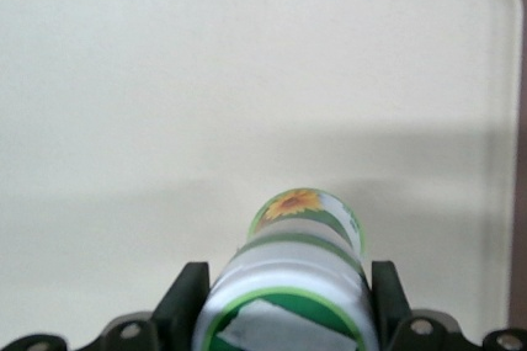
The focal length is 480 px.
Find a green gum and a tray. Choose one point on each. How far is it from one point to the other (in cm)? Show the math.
Green gum: at (291, 310), depth: about 11.9 cm
Tray: at (106, 90), depth: about 28.9 cm
Offset in the image plane: about 14.0 cm
Depth offset = 28.9 - 11.9 = 17.0 cm
Distance = sqrt(offset in the image plane^2 + depth offset^2) = sqrt(14.0^2 + 17.0^2) = 22.0 cm
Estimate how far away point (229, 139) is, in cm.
29.3
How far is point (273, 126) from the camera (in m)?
0.291
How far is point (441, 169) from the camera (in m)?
0.293
